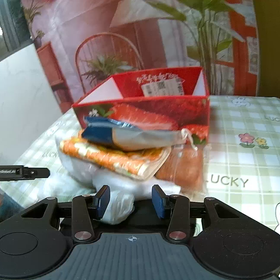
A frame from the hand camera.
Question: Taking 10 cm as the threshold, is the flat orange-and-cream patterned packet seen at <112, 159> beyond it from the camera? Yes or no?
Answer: Yes.

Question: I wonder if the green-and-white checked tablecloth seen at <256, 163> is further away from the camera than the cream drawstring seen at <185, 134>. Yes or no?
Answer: Yes.

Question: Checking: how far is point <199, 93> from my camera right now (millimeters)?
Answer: Estimated at 367 mm.

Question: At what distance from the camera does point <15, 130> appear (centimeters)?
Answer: 99.7 cm from the camera.

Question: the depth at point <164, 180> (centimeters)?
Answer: That's 24.8 cm.

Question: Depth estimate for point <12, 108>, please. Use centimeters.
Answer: Estimated at 94.0 cm.

